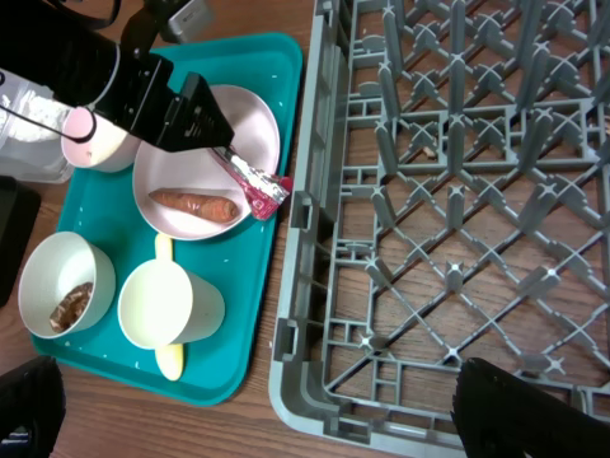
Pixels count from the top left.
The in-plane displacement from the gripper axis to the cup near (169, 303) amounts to 7.9 centimeters left and 14.0 centimeters down.
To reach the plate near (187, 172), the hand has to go left.
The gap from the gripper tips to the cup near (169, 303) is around 28.0 centimeters.
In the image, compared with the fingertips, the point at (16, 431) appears lower.
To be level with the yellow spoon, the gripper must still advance 25.3 centimeters.
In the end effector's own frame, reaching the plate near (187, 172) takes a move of 8.5 centimeters left, 7.1 centimeters down and 39.4 centimeters forward.
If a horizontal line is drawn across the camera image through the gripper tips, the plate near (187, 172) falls above it.
